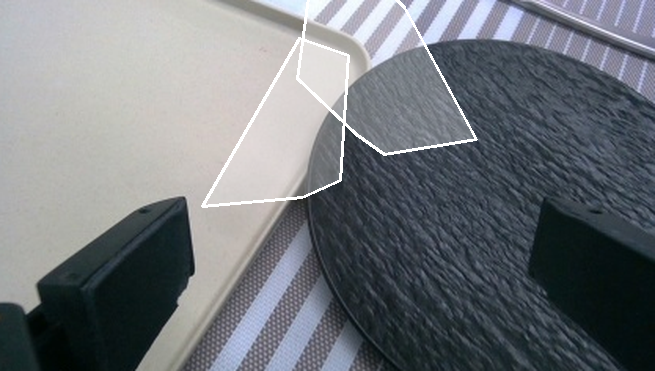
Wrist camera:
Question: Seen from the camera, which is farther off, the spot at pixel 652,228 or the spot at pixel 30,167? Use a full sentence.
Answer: Of the spot at pixel 652,228 and the spot at pixel 30,167, the more distant from the viewpoint is the spot at pixel 30,167.

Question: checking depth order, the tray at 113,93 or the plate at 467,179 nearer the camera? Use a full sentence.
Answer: Between the tray at 113,93 and the plate at 467,179, the one that comes first in depth is the plate.

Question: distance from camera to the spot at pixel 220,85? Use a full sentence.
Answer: The spot at pixel 220,85 appears at a camera distance of 23.4 cm.

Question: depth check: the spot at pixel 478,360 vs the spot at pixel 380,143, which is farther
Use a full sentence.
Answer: Comparing the spot at pixel 478,360 with the spot at pixel 380,143, the object at greater depth is the spot at pixel 380,143.

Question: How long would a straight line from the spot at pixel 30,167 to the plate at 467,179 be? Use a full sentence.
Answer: The real-world distance between the spot at pixel 30,167 and the plate at 467,179 is approximately 26.0 cm.

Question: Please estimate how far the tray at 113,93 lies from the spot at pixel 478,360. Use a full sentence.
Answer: The vector from the tray at 113,93 to the spot at pixel 478,360 has a length of 26.7 cm.

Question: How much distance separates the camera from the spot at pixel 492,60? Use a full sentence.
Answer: Looking through the camera, the spot at pixel 492,60 is about 21.4 cm away.

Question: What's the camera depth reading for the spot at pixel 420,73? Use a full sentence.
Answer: As far as I can tell, the spot at pixel 420,73 is 21.1 cm from the camera.

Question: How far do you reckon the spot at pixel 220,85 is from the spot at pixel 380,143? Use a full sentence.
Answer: The distance of the spot at pixel 220,85 from the spot at pixel 380,143 is about 12.0 cm.

